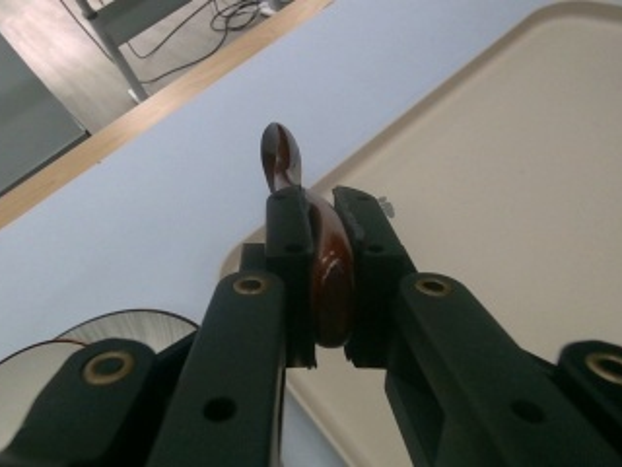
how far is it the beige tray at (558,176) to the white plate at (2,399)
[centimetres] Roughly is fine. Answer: 34 cm.
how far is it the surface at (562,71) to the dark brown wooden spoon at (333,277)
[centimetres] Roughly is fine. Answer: 33 cm.
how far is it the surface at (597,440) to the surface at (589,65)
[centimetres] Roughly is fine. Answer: 36 cm.
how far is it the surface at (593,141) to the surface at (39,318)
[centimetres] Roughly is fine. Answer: 41 cm.
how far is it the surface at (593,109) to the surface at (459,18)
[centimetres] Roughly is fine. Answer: 17 cm.
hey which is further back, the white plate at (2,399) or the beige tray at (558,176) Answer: The beige tray.
